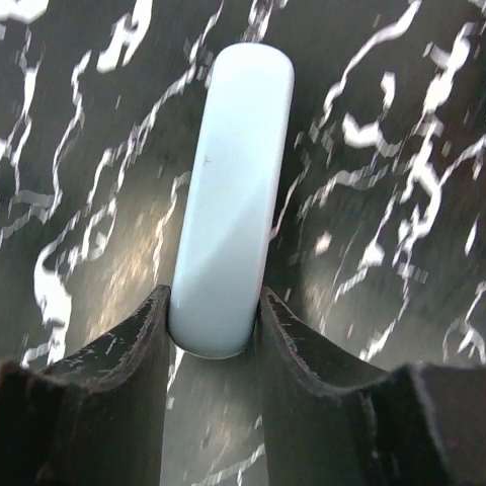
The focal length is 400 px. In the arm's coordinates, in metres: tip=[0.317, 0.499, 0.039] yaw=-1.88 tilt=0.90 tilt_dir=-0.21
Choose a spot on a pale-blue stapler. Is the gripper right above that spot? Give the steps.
Pale-blue stapler: at (231, 193)
Spot straight below the gripper: (214, 298)
Offset right in the image ≈ 0.010 m
Offset up in the image ≈ 0.035 m
Image right, in the arm's axes = (cos(yaw), sin(yaw)) = (cos(-1.88), sin(-1.88)) = (-0.304, -0.953)
Image up, in the arm's axes = (-sin(yaw), cos(yaw)) = (0.953, -0.304)
Move = offset right * image right + offset up * image up = 0.010 * (-0.304, -0.953) + 0.035 * (0.953, -0.304) = (0.030, -0.020) m
Target = tip + move = (0.317, 0.499) + (0.030, -0.020) = (0.347, 0.479) m
Length of the move = sqrt(0.030^2 + (-0.020)^2) = 0.036 m
Lined up (within 0.02 m)? 0.036 >= 0.02, so no
